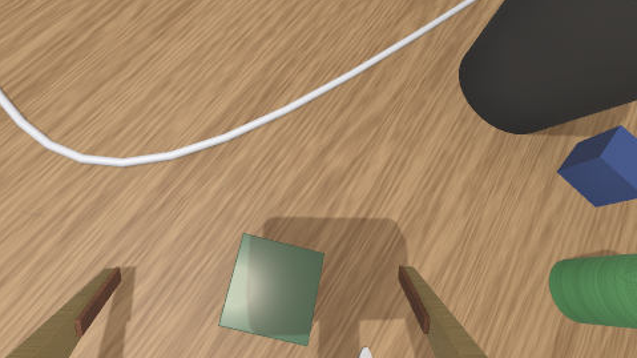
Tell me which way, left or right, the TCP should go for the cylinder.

right

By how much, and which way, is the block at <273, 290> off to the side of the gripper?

right 0.5 cm

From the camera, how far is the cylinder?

about 16.2 cm

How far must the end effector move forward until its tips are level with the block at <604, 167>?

about 4.6 cm

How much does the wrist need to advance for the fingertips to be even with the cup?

about 1.9 cm

